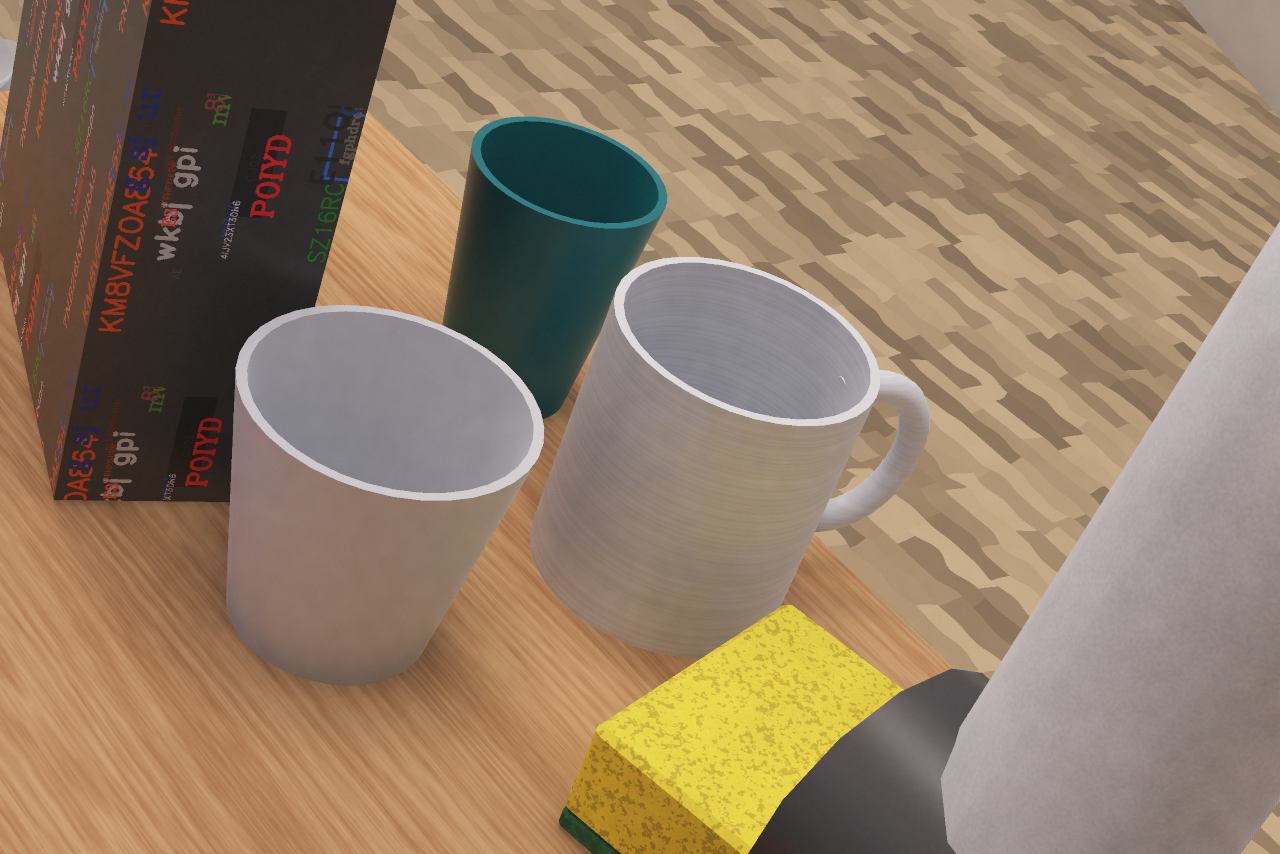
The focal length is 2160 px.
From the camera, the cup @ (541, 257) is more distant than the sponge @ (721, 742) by 10.7 cm.
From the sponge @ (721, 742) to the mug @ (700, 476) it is 8.2 cm.
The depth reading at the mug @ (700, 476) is 61.3 cm.
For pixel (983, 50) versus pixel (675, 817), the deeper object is pixel (983, 50).
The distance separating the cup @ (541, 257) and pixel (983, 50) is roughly 310.8 cm.
